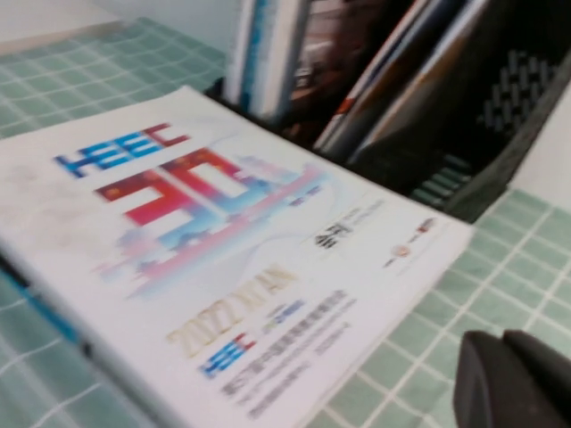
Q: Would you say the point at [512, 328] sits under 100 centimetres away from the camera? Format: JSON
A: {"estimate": true}
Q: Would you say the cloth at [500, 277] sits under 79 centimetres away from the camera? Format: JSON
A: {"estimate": true}
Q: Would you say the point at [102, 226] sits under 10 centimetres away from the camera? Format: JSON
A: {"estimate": false}
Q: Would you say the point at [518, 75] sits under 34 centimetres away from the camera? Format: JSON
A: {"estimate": false}
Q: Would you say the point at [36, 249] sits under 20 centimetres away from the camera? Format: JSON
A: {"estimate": false}
